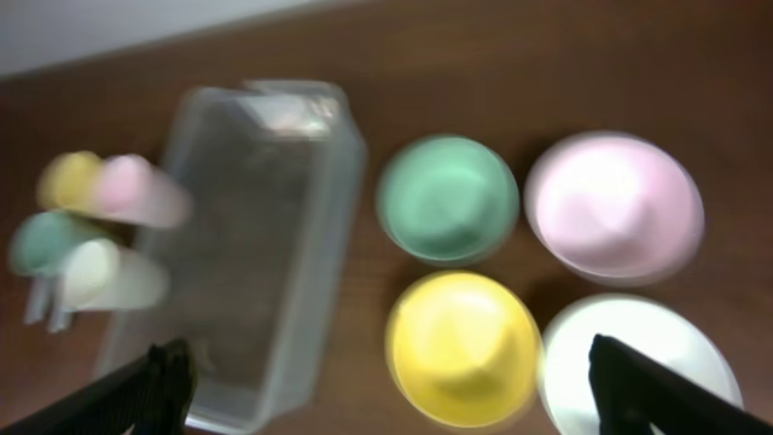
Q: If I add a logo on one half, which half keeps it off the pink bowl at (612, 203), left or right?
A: left
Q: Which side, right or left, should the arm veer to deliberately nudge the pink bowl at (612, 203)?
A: right
